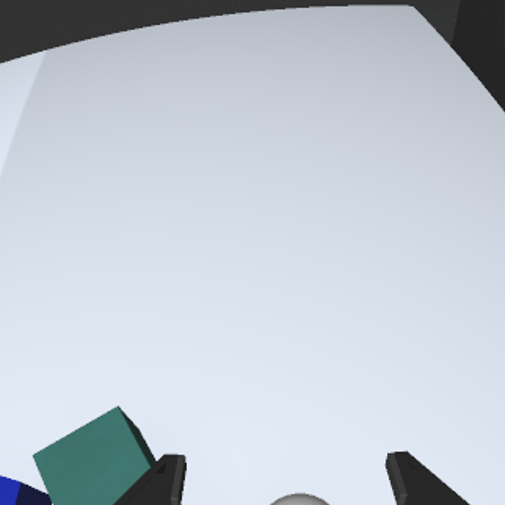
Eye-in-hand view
vertical aim offset for the block at x=94, y=483, gripper frame (millimetres) ... down 49
vertical aim offset for pixel x=374, y=501, gripper frame (millimetres) ... down 78
the block at x=94, y=483 sideways correction (millimetres) ... left 85
the block at x=94, y=483 offset from the fingertips along pointing direction (millimetres) ... 35
required lateral move for pixel x=374, y=501 ... right
pixel x=250, y=403 side relative to gripper (left/right) ... left
pixel x=374, y=501 ahead of fingertips along the gripper's axis (millimetres) ... 49
